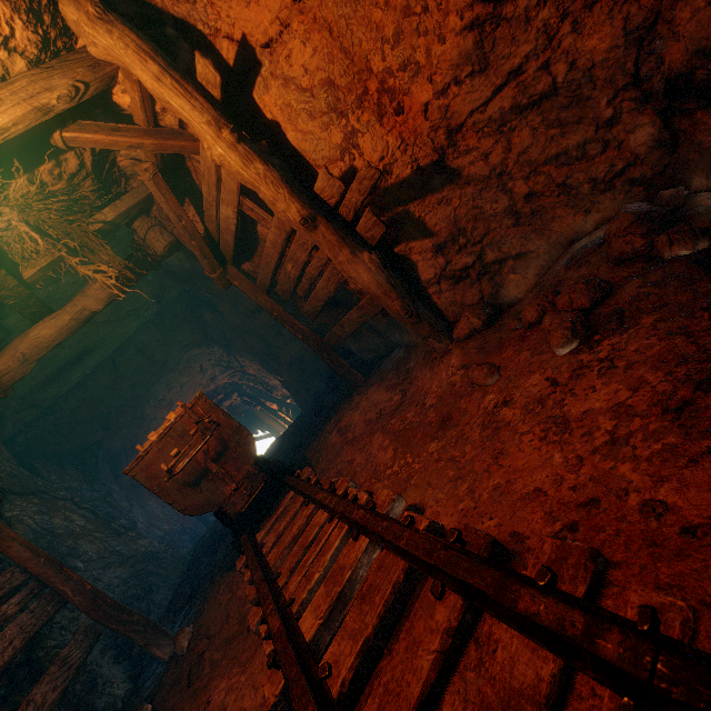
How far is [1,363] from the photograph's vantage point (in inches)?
173

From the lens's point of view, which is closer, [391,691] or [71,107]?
[391,691]

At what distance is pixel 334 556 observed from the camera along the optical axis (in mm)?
2262

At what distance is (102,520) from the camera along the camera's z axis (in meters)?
7.21

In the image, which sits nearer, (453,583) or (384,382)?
(453,583)

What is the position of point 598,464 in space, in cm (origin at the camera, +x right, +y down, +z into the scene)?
(94, 42, 137)

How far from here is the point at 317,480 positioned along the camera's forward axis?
3.22 meters

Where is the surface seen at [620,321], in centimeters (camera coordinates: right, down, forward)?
(137, -18, 184)

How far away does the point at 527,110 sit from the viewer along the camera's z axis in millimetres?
2299

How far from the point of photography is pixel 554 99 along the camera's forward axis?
2.19 meters

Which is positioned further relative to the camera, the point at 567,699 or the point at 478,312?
the point at 478,312

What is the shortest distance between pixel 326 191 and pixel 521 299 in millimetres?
1981

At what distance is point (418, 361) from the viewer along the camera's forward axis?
165 inches

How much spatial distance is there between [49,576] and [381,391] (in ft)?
14.4

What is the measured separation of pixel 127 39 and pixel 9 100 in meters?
1.05

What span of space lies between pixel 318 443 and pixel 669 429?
14.6 feet

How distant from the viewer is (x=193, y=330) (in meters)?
10.4

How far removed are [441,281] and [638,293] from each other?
5.37 ft

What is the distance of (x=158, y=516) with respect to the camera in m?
10.9

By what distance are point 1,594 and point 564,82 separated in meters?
6.43

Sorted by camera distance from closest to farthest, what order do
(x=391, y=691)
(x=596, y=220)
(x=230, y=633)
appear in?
(x=391, y=691) → (x=596, y=220) → (x=230, y=633)

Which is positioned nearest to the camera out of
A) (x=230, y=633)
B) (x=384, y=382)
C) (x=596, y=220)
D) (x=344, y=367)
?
(x=596, y=220)

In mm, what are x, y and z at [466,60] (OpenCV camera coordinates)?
(687, -1833, 2209)
